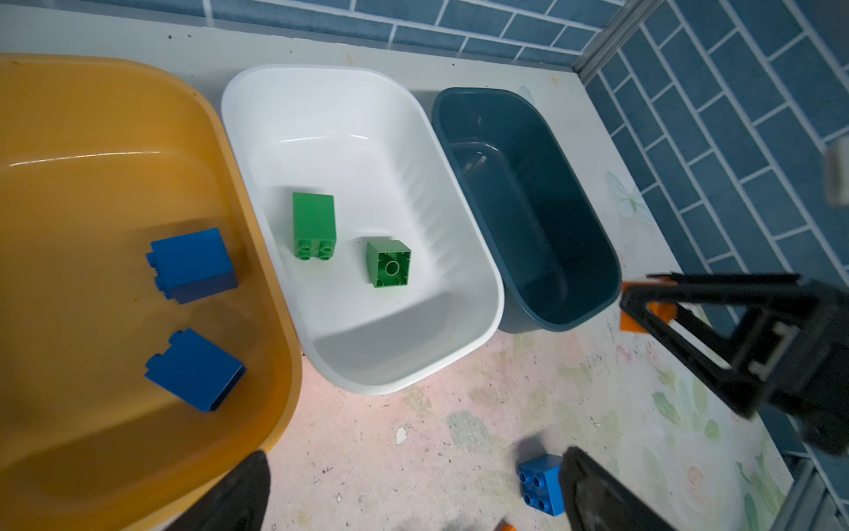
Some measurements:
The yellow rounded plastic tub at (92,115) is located 11 in from the end effector's fingertips.
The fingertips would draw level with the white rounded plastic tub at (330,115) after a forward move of 10 in.
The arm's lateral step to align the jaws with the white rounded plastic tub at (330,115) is 3 in to the left.
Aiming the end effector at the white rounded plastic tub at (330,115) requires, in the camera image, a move up.
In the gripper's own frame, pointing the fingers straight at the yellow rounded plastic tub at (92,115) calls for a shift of 8 in to the left and 4 in up.
